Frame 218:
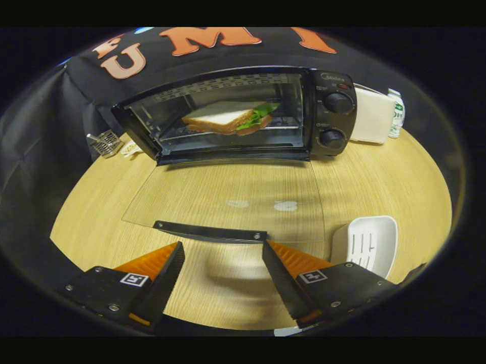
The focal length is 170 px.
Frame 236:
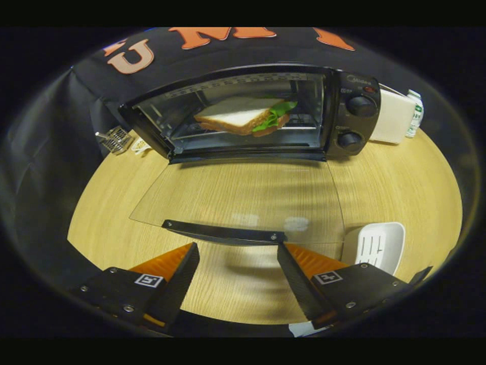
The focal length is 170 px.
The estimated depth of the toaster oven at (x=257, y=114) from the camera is 20.1 cm.
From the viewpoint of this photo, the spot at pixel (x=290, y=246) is 13.0 cm away.
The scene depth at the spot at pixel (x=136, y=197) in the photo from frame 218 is 29.9 cm.
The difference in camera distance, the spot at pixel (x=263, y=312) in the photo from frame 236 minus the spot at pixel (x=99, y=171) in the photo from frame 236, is -32.5 cm.
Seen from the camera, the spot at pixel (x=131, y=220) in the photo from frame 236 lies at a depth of 29.1 cm.
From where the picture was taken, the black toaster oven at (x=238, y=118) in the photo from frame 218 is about 20.8 cm away.
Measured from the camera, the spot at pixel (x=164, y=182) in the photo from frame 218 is 30.6 cm away.
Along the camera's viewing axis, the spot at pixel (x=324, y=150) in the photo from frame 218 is 22.9 cm out.
